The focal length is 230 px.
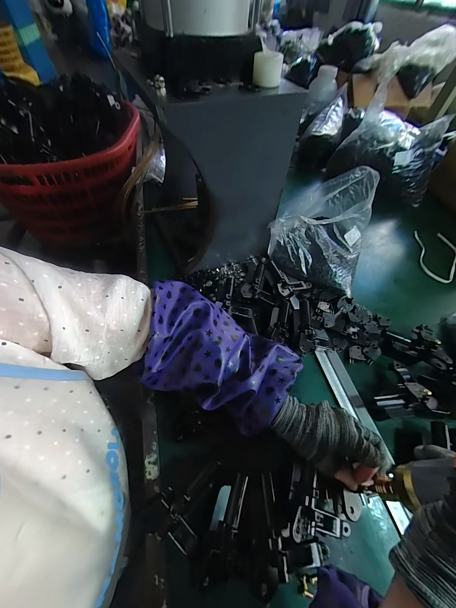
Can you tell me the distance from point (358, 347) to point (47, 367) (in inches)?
17.18

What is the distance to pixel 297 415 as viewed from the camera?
26.6 centimetres

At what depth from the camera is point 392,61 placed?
81.5 cm

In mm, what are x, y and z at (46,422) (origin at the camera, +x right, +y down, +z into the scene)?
(-148, 96, 188)

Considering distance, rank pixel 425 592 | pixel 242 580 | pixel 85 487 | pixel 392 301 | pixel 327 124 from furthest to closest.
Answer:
pixel 327 124, pixel 392 301, pixel 242 580, pixel 85 487, pixel 425 592

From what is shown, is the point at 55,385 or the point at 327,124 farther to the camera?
the point at 327,124

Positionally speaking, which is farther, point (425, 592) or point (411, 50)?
point (411, 50)

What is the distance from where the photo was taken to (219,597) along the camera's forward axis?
21.9 centimetres

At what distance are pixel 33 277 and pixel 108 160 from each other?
65.2 cm

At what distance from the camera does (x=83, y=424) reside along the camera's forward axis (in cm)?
22.2

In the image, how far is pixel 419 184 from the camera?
26.13 inches

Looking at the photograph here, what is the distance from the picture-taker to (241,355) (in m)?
0.279

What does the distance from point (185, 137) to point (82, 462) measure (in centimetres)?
44.4

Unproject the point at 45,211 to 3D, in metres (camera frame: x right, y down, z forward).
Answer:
(-0.547, -0.278, 0.697)

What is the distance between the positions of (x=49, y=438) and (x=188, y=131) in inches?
16.57

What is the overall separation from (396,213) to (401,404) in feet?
2.137

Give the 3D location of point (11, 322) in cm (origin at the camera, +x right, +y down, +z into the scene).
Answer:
(-15.2, 1.3, 16.3)

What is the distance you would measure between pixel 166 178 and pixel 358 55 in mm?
1221

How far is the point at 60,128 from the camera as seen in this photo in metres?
0.797

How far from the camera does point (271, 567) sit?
225 millimetres

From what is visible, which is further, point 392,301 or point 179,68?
point 392,301

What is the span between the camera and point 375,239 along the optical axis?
59.6 centimetres

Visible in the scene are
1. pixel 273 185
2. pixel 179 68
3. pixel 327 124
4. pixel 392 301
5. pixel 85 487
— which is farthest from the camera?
pixel 327 124
